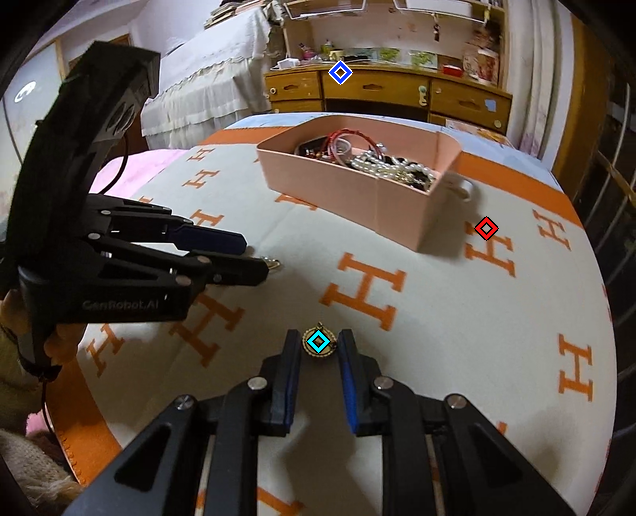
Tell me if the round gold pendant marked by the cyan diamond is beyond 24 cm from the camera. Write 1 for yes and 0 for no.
0

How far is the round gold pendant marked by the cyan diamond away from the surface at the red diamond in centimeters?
16.9 cm

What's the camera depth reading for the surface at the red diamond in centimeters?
17.1 cm

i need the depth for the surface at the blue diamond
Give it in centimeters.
80.0 cm

